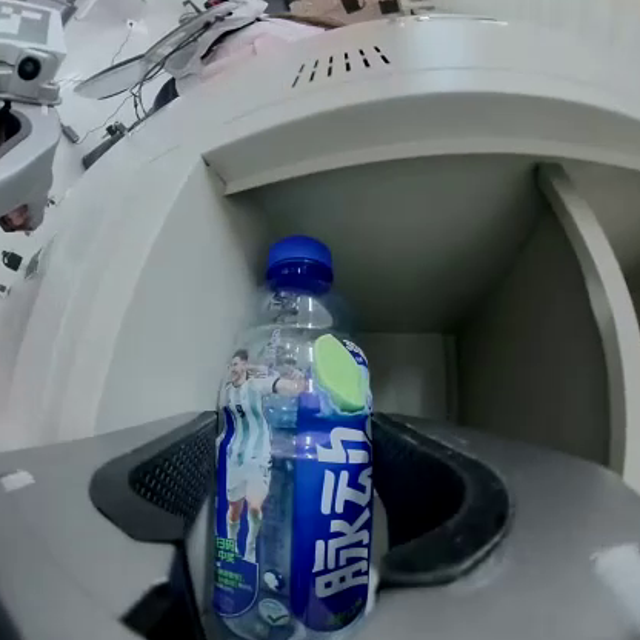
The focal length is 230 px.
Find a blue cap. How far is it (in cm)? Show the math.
Location: (299, 262)
Edge pixels: (266, 266), (331, 266)
Size in pixels = 331 − 266 = 65 px
Actual size ≈ 3.6 cm
Depth = focal length × actual size ÷ size in pixels = 230 × 3.6 ÷ 65 = 12.7 cm
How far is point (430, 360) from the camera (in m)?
0.359
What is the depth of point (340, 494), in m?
0.075
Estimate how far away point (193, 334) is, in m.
0.103
